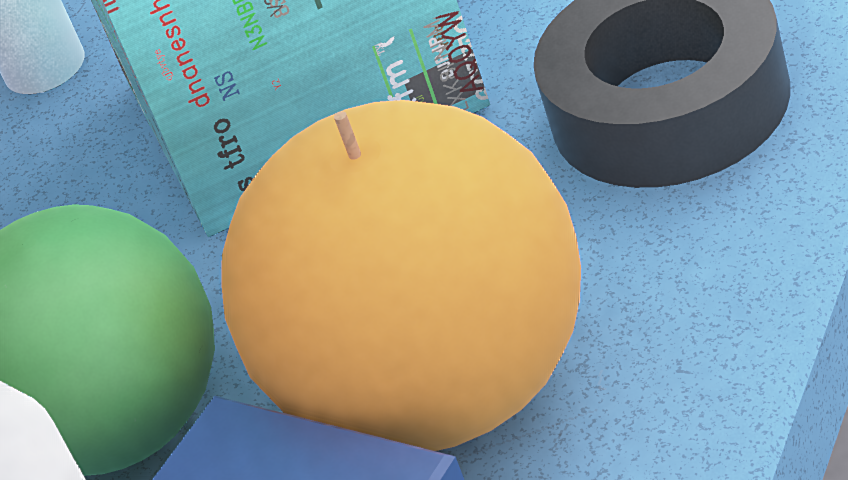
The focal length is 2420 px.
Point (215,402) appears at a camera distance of 477 millimeters.
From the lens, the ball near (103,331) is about 481 millimeters away.
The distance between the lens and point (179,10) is 528 millimeters.
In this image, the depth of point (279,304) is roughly 460 millimeters.
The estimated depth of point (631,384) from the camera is 496 millimeters.
